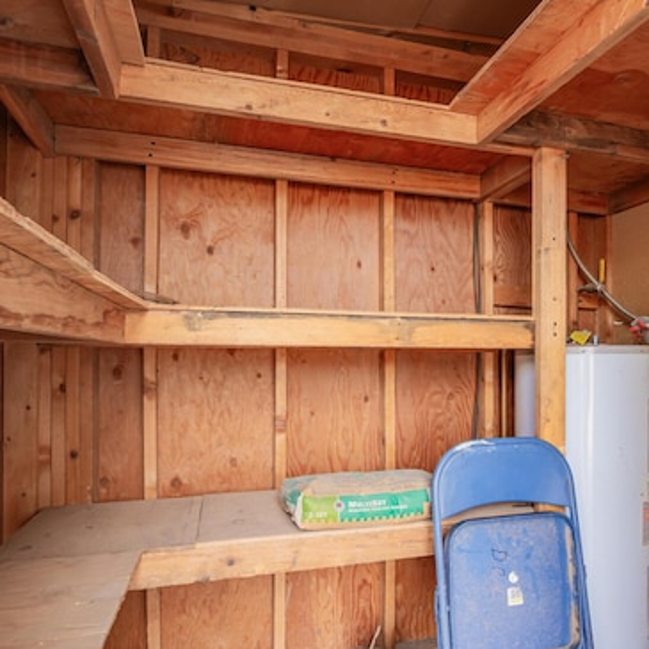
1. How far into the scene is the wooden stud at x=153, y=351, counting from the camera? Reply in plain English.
It's 202 cm away.
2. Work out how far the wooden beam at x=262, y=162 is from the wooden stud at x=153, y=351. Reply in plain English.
Somewhere around 74 cm.
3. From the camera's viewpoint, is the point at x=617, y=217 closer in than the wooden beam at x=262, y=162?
no
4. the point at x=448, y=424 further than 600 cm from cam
no
